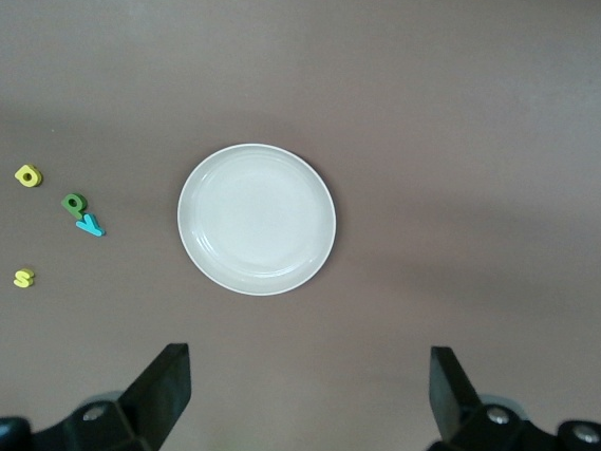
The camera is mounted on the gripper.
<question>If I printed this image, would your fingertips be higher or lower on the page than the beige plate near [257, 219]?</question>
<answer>The fingertips are lower in the image.</answer>
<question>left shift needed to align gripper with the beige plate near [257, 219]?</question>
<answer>yep</answer>
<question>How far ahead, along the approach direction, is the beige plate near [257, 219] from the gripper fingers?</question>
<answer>37.0 cm in the pointing direction.</answer>
